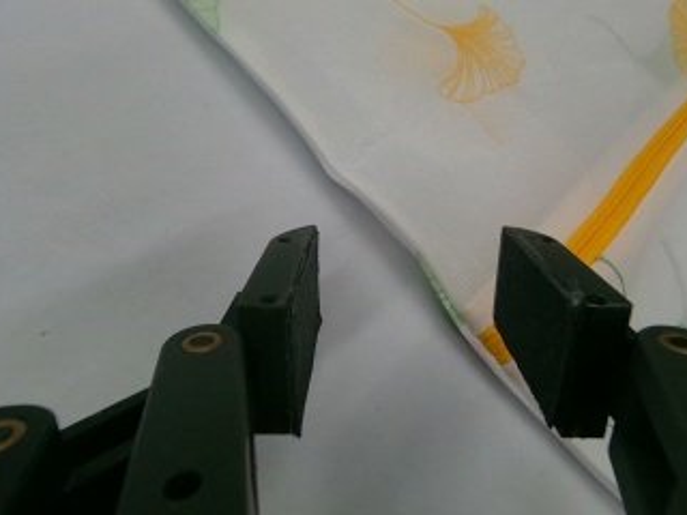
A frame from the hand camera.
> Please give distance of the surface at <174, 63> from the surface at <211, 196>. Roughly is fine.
5 centimetres
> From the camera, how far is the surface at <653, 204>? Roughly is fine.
17 centimetres
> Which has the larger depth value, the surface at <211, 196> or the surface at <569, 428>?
The surface at <211, 196>
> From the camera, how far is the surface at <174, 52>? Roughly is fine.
15 centimetres
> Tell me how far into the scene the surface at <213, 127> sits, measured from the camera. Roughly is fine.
14 centimetres
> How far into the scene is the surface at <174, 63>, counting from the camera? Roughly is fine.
14 centimetres
